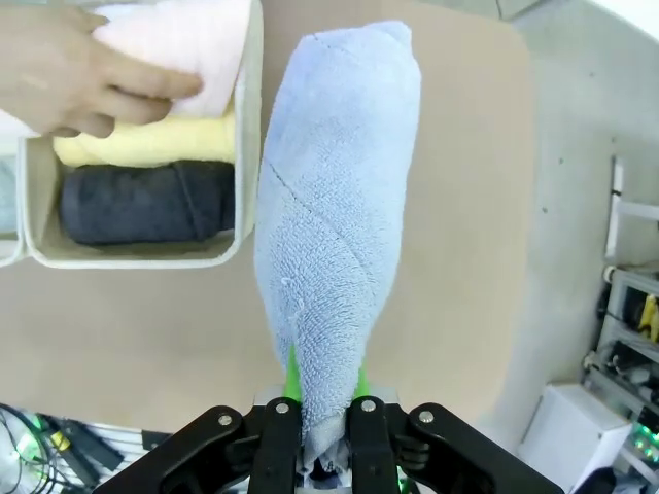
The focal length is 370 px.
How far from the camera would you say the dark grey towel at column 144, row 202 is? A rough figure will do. 33 cm
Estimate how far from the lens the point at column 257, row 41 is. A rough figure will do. 31 cm
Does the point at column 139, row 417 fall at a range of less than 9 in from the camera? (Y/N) N
